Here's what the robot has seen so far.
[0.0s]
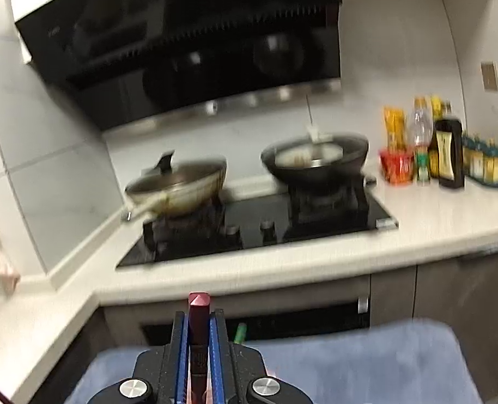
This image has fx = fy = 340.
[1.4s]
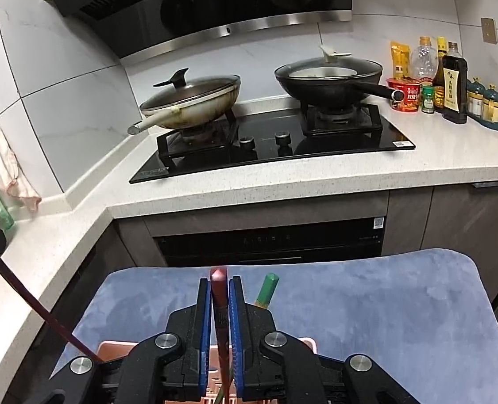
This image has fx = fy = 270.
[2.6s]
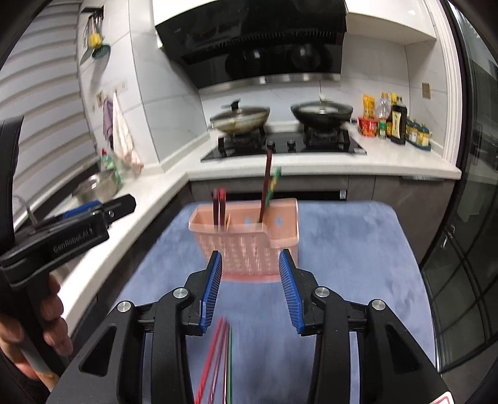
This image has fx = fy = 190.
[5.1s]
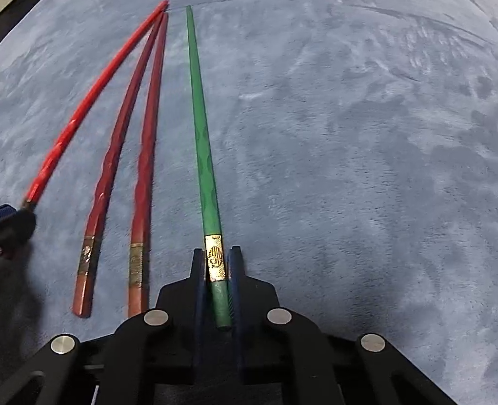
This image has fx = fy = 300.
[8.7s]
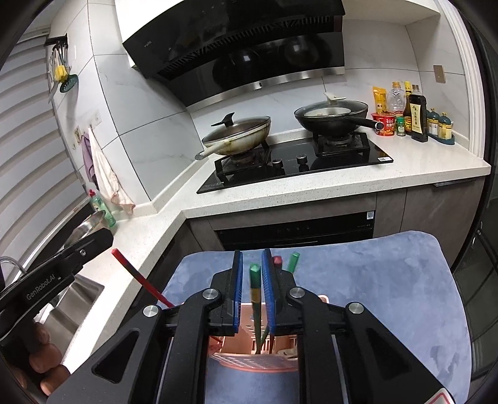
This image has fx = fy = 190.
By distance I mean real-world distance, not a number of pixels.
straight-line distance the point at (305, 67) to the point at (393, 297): 96.1 centimetres
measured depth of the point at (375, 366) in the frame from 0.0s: 46.5 centimetres
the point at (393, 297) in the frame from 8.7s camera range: 25.2 centimetres
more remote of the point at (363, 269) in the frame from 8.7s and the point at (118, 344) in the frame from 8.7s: the point at (363, 269) in the frame from 8.7s
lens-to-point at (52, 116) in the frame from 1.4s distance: 59.6 centimetres
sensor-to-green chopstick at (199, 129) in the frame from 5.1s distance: 15.5 centimetres
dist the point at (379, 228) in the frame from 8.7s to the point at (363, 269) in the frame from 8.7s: 34.5 centimetres
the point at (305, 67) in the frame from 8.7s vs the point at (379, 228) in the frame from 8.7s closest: the point at (379, 228) in the frame from 8.7s
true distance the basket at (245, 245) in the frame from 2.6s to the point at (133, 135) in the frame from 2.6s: 81.4 centimetres
